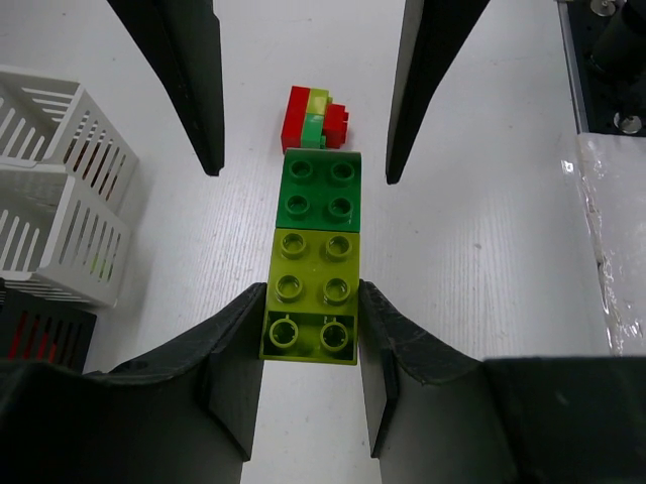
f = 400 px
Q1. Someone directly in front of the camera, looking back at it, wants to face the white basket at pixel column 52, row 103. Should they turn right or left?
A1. right

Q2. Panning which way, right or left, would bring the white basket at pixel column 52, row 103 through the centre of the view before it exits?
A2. left

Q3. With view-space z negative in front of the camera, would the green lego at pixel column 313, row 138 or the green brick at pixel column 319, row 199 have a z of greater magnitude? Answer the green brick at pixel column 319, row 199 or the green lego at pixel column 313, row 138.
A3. the green lego

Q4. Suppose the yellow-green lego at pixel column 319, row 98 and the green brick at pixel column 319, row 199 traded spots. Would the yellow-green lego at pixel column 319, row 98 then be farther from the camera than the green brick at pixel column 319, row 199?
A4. no

